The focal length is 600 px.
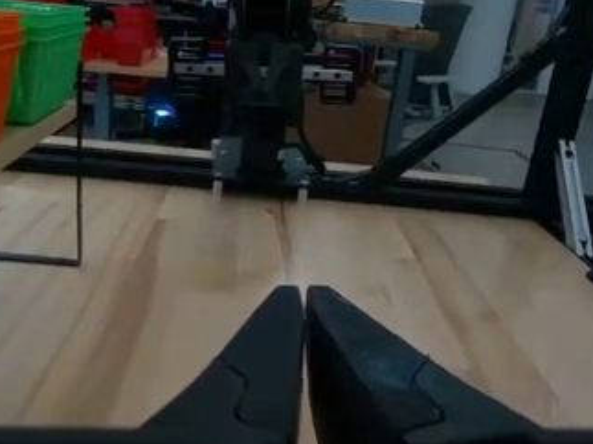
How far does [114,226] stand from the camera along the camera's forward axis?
613mm

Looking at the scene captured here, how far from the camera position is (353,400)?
76 millimetres

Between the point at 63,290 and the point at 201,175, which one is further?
the point at 201,175

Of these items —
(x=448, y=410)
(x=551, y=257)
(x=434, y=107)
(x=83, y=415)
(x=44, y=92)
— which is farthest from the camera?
(x=434, y=107)

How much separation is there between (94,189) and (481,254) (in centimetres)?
45.7

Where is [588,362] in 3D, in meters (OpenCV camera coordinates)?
(0.229, 0.110, 0.483)

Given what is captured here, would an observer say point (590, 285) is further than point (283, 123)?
No

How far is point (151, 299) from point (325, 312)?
0.413 metres

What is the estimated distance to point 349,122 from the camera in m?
2.557

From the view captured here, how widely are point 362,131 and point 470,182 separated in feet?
5.562

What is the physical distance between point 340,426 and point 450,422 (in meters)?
0.024

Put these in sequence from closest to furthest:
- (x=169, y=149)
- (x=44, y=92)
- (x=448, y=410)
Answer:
(x=448, y=410) < (x=44, y=92) < (x=169, y=149)

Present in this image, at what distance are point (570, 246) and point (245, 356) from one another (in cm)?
72.5

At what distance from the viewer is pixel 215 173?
755mm

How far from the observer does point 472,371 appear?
1.473 feet

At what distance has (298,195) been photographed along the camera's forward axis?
0.764 m

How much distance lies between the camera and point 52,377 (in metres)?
0.373

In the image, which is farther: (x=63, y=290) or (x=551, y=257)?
(x=551, y=257)

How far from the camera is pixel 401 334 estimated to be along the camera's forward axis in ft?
1.597

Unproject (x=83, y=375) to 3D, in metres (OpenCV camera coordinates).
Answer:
(-0.139, 0.100, 0.380)

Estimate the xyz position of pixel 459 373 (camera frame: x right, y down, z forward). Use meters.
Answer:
(0.119, 0.111, 0.444)

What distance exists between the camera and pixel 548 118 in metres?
0.770

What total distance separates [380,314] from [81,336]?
0.244 metres
